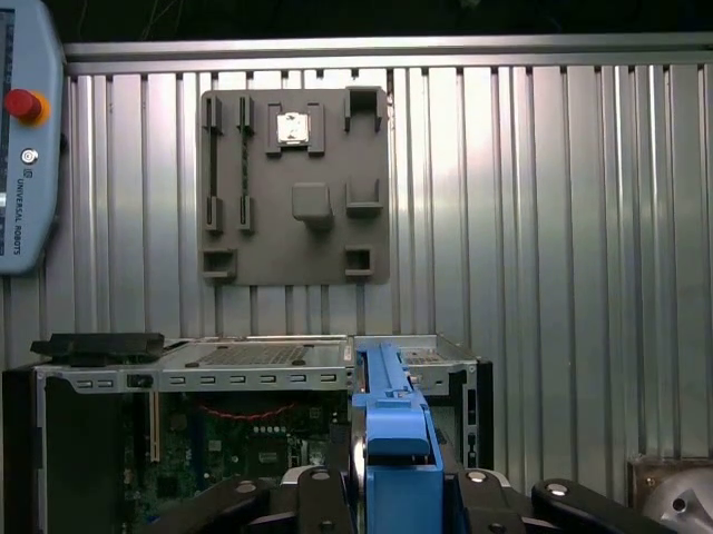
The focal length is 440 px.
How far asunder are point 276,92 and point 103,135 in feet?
0.663

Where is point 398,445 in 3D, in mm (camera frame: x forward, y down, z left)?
(117, 46, -11)

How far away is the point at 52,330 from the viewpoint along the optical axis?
0.487 metres

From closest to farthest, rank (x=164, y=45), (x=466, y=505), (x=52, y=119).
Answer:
(x=466, y=505), (x=52, y=119), (x=164, y=45)

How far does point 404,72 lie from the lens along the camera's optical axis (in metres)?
0.496

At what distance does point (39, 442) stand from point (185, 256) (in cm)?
22.6

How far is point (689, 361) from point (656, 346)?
41 mm

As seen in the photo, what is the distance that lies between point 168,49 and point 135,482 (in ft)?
1.575

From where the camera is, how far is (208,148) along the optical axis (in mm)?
474

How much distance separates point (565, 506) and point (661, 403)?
1.654 ft

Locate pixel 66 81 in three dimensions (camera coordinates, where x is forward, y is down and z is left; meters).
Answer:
(0.489, -0.215, 0.326)

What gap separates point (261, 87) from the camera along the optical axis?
0.493 metres

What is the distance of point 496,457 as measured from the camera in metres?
0.491

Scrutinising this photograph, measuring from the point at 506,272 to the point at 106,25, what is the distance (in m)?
1.450

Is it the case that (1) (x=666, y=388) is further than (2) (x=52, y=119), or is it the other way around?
(1) (x=666, y=388)

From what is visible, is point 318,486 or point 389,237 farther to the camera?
point 389,237

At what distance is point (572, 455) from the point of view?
0.492m

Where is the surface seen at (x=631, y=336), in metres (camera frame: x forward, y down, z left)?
(0.494, 0.072, -0.311)

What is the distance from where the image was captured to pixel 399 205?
1.621ft

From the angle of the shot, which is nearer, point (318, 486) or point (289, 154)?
point (318, 486)

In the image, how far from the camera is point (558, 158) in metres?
0.497

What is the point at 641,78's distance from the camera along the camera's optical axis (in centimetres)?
49.9

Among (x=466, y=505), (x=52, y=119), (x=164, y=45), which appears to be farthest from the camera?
(x=164, y=45)
